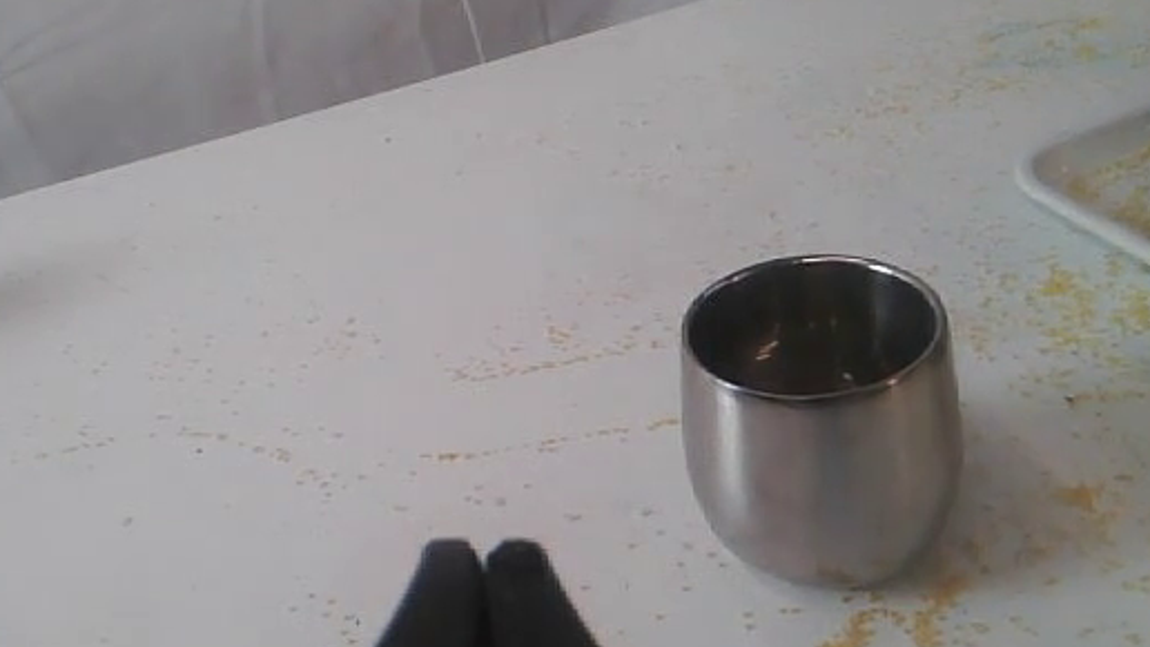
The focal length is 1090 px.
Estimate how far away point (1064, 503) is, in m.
0.319
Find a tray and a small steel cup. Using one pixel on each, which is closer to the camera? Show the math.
Tray: at (1090, 177), depth ≈ 44.8 cm
Small steel cup: at (819, 375), depth ≈ 32.6 cm
Comparison: 32.6 < 44.8
Closer: small steel cup
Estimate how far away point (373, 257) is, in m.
0.535
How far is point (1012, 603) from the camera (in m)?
0.296
